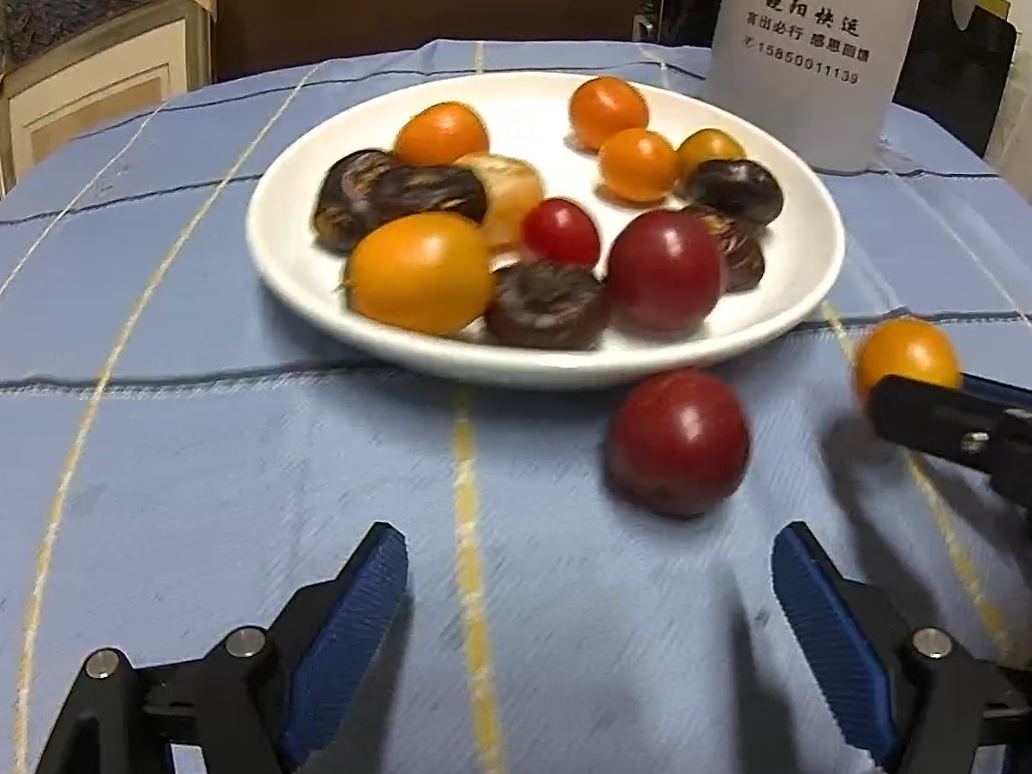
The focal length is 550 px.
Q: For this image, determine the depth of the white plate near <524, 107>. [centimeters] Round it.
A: 30 centimeters
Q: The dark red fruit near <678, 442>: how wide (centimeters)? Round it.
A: 4 centimeters
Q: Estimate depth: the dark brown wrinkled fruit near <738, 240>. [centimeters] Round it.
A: 20 centimeters
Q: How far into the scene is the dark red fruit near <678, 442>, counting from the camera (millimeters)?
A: 134 millimeters
